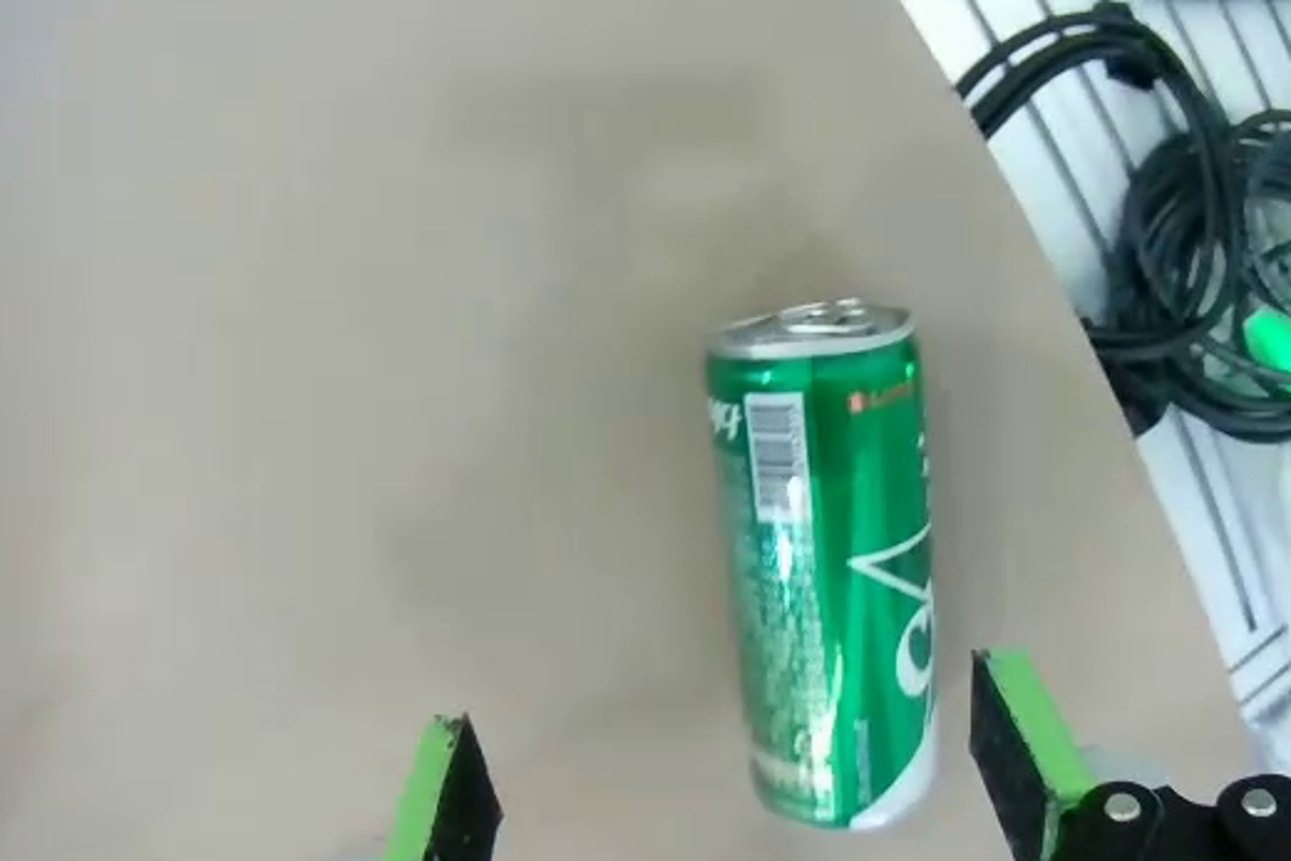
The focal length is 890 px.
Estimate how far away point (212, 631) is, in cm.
25.7
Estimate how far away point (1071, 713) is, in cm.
28.7
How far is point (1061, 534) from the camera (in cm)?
26.6
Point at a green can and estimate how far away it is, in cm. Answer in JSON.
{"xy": [818, 390], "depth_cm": 18.9}
